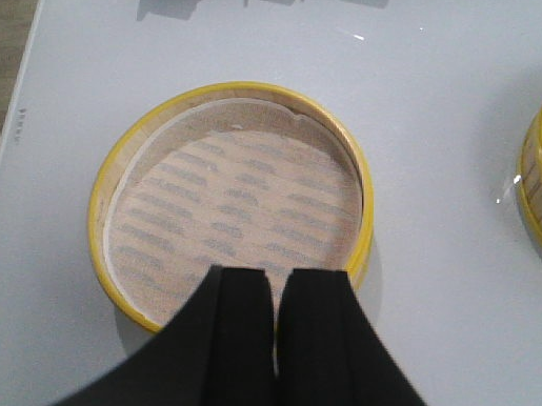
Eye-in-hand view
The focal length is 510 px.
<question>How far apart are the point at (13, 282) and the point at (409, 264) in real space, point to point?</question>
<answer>342 mm</answer>
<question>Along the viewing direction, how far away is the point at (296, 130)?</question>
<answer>Close to 451 mm.</answer>
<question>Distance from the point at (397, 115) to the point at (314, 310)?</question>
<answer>I get 408 mm.</answer>
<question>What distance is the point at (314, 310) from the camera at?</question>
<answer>That's 99 mm.</answer>
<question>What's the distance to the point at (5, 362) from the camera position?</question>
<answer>Around 429 mm.</answer>
